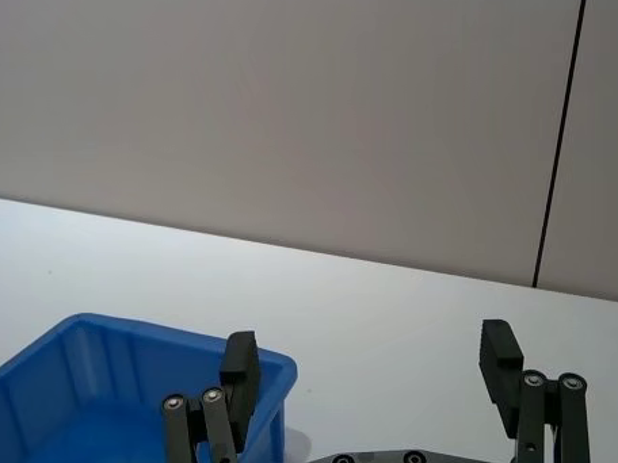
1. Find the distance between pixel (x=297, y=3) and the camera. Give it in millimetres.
About 533 millimetres.
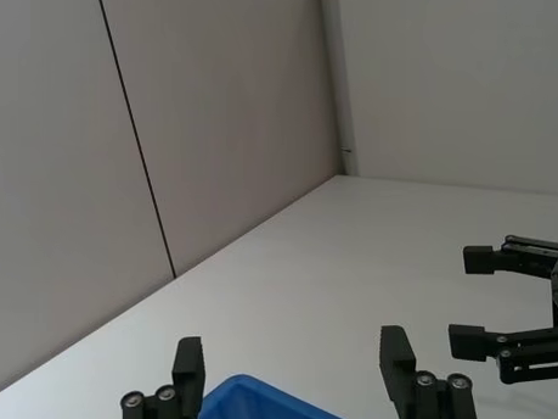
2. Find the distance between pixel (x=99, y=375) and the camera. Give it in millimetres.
About 494 millimetres.
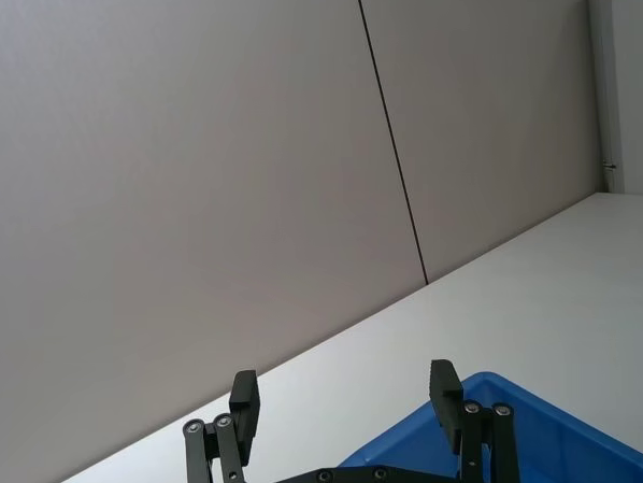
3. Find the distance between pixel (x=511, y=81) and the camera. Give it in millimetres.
About 671 millimetres.
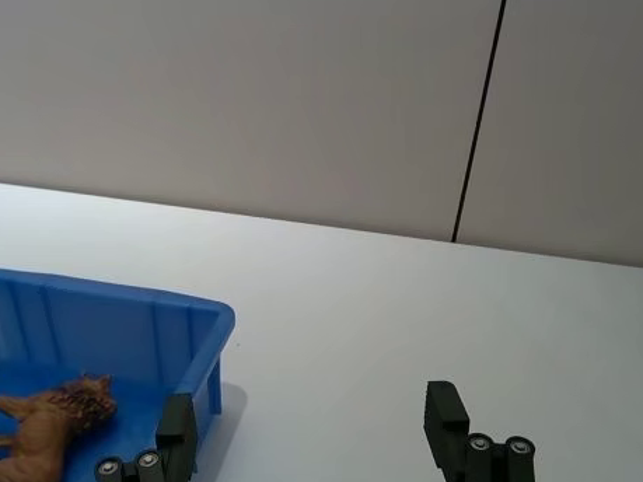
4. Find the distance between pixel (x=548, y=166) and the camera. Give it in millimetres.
About 546 millimetres.
